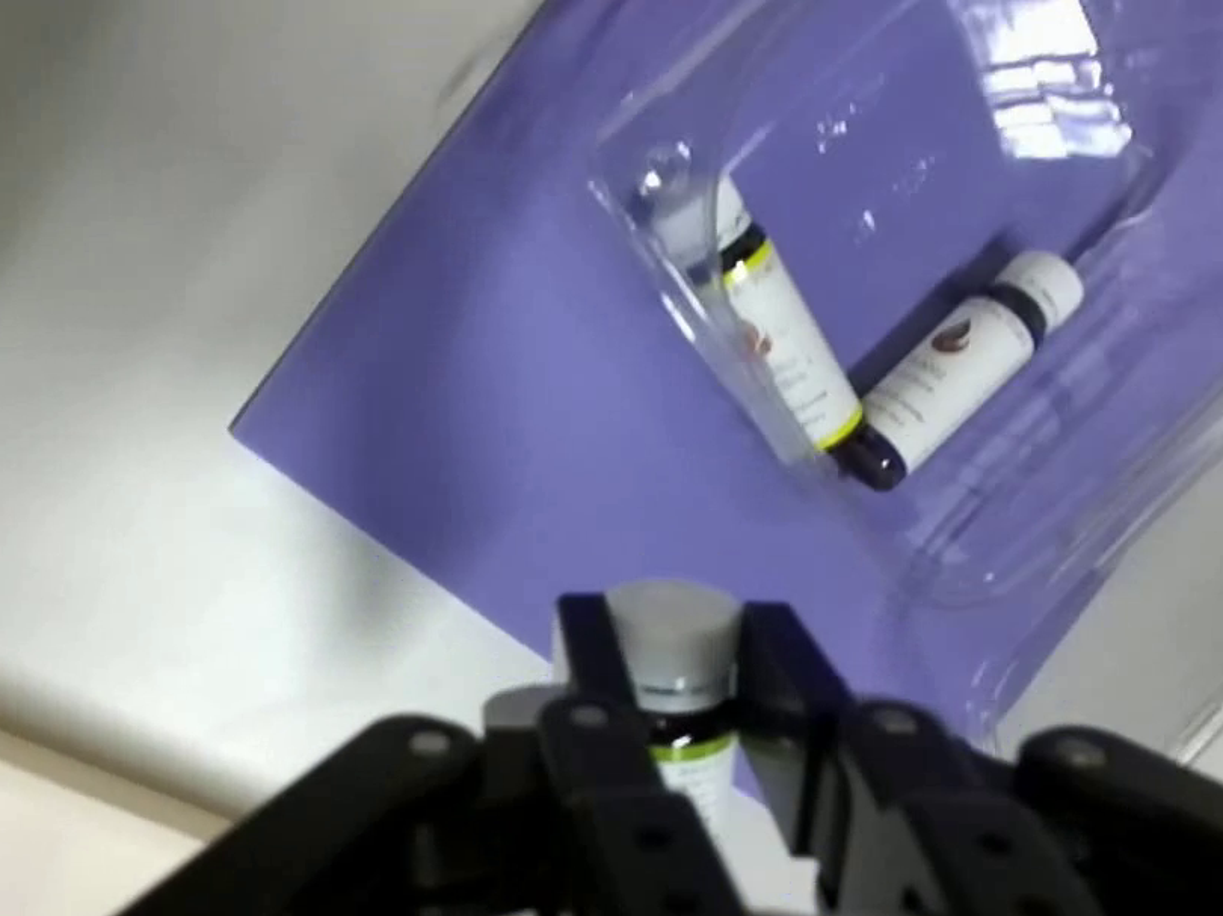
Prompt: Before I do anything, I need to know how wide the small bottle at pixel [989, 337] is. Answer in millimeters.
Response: 24 millimetres

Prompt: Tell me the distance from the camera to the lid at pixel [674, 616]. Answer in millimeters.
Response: 164 millimetres

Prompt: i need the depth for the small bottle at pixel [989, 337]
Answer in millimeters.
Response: 302 millimetres

